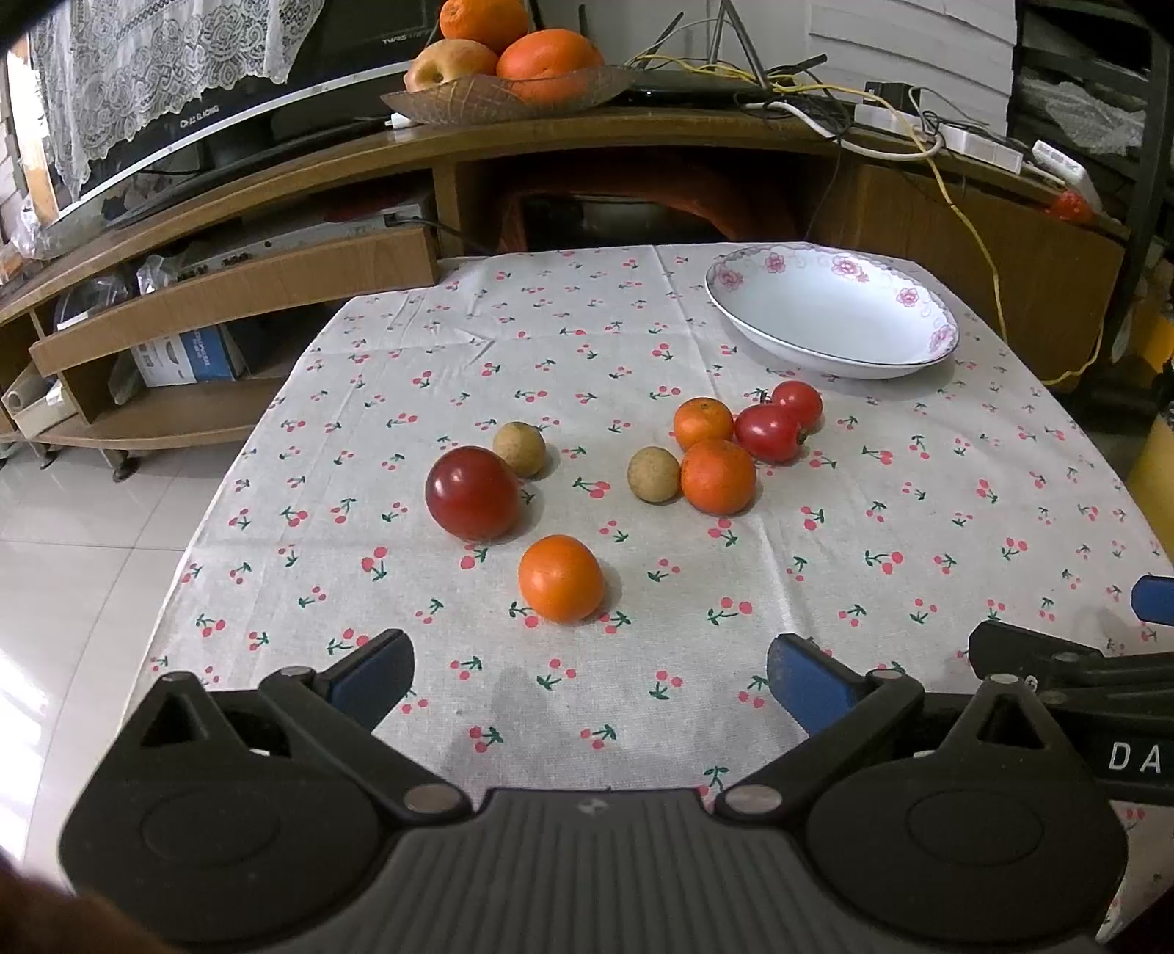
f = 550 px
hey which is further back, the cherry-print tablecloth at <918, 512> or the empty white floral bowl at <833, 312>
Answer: empty white floral bowl
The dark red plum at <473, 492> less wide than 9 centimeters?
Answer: yes
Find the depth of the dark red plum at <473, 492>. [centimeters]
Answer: 22.7
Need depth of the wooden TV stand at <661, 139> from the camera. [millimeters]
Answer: 413
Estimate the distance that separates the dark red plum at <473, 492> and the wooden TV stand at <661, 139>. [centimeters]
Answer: 39.6
